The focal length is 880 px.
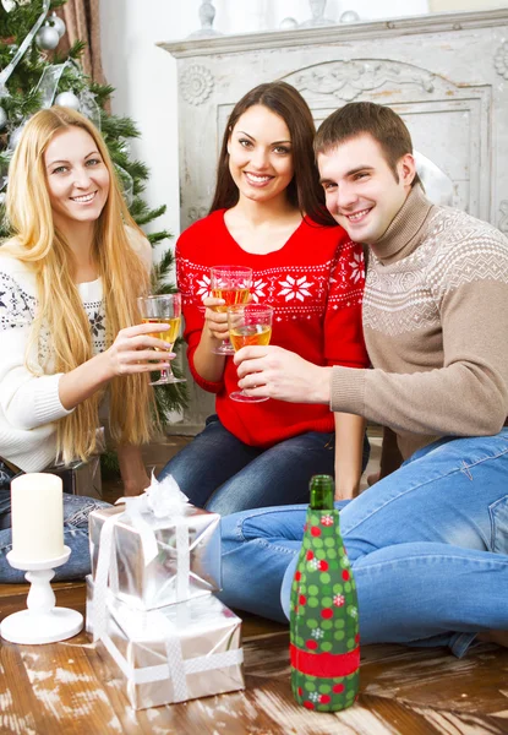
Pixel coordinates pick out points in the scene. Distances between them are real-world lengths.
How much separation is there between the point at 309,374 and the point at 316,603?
22.8 inches

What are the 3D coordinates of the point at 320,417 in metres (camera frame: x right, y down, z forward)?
(0.17, 0.13, 2.31)

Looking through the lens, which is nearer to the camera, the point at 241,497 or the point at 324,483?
the point at 324,483

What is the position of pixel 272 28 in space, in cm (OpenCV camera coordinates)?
(9, -170, 444)

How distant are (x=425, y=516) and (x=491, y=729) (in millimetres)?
413

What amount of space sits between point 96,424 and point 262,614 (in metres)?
0.75

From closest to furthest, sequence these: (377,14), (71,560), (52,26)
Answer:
1. (71,560)
2. (52,26)
3. (377,14)

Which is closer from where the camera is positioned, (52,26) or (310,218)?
(310,218)

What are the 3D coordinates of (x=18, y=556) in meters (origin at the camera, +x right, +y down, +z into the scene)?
(-0.42, 0.34, 1.59)

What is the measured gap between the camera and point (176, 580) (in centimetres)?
145

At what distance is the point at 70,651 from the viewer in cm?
161

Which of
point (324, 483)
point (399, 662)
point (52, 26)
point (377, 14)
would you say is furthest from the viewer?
point (377, 14)

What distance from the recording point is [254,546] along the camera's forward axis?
70.7 inches

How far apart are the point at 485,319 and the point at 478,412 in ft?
0.60

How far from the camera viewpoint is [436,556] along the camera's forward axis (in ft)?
5.09

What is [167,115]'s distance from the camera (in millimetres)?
4664

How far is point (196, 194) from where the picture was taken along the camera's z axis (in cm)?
425

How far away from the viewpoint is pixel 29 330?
2189 mm

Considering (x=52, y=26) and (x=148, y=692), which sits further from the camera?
(x=52, y=26)

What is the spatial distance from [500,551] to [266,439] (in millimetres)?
771

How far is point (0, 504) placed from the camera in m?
2.20

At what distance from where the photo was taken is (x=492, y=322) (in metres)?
1.71

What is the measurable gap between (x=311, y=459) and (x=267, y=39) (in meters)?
2.47
